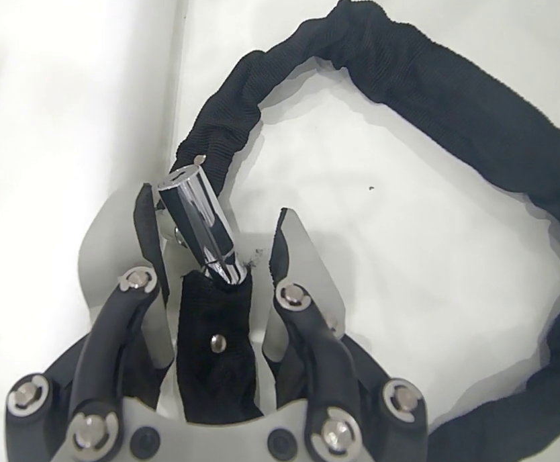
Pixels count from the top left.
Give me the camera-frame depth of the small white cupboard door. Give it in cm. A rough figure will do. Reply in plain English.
I can't spot any small white cupboard door.
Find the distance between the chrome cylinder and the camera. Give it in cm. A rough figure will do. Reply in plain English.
Depth: 11 cm.
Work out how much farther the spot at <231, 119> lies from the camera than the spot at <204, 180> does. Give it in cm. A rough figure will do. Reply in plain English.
It's 3 cm deeper.
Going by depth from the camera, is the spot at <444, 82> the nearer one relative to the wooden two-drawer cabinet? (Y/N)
No wooden two-drawer cabinet in view, so I can't say.
